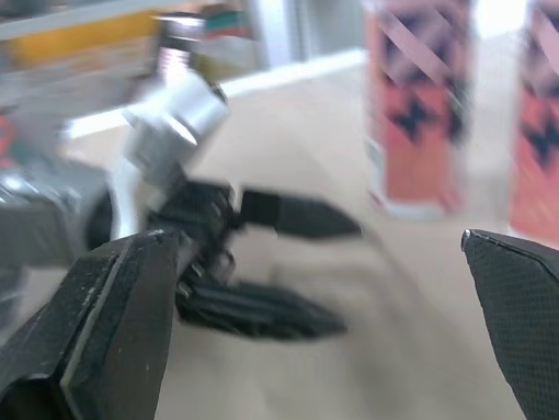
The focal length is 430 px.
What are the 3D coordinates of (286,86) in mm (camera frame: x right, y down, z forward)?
(11, -198, 680)

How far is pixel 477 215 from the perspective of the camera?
296mm

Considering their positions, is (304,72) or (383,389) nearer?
(383,389)

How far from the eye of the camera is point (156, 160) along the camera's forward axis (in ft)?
0.632

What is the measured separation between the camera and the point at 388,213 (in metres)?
0.315

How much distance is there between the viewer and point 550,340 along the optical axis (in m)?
0.071

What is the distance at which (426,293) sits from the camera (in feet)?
0.797

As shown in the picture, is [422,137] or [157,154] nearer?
[157,154]

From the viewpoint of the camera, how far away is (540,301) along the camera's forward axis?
0.240 feet

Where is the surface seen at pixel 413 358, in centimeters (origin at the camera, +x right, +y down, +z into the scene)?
(6.5, 7.1, 20.7)

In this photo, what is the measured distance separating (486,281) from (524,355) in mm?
18

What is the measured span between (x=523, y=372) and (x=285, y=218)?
0.621ft

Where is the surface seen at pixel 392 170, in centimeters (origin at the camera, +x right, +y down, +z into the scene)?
(7.6, -2.7, 28.8)

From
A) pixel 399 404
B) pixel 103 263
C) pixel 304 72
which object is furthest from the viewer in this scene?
pixel 304 72

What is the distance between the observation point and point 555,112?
20.5 centimetres

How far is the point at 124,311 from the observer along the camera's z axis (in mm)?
65

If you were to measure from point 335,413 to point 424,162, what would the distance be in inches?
6.49

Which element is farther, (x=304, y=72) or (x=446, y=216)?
(x=304, y=72)

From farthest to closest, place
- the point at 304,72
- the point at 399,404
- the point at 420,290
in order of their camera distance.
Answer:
the point at 304,72, the point at 420,290, the point at 399,404

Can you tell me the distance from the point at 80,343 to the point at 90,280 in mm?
13

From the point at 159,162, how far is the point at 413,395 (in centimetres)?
15.4

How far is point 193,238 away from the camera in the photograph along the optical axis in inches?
8.15

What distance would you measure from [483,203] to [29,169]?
0.297 metres
